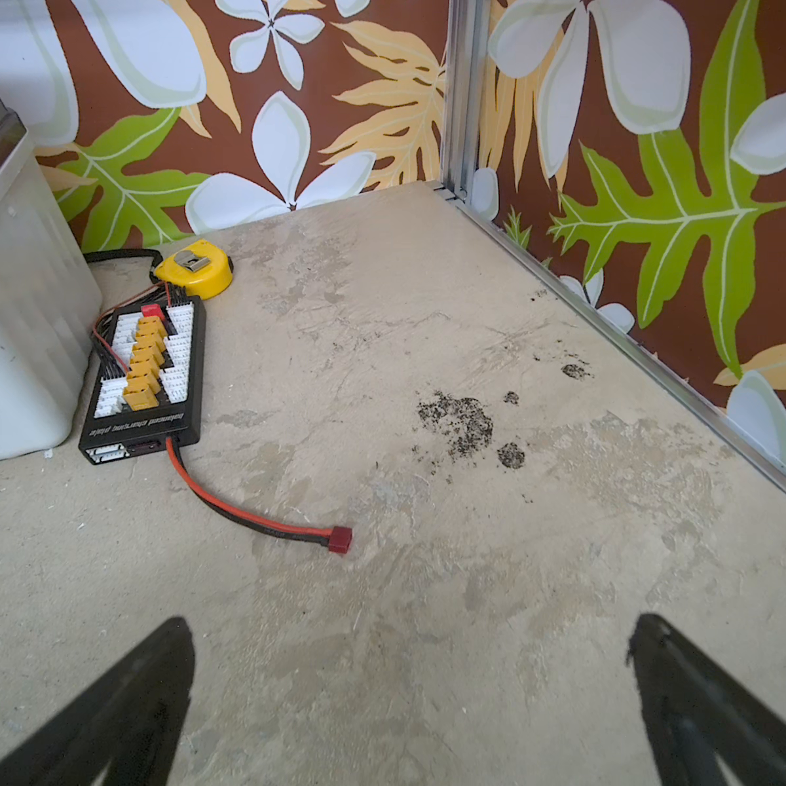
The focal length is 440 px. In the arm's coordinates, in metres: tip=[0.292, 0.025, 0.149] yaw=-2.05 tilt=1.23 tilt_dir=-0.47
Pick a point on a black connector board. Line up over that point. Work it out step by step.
Black connector board: pixel (133, 432)
Where the gripper would land: (412, 743)
Error right in the image ≈ -0.177 m
Error up in the image ≈ 0.149 m
Image right, in the arm's axes = (cos(yaw), sin(yaw)) = (cos(-2.05), sin(-2.05)) = (-0.461, -0.887)
Image up, in the arm's axes = (-sin(yaw), cos(yaw)) = (0.887, -0.461)
Move = error right * image right + error up * image up = -0.177 * (-0.461, -0.887) + 0.149 * (0.887, -0.461) = (0.214, 0.088) m
New position = tip + move = (0.292, 0.025) + (0.214, 0.088) = (0.506, 0.113) m
Distance to move = sqrt(0.214^2 + 0.088^2) = 0.231 m
Lined up already (within 0.02 m)? 0.231 >= 0.02, so no
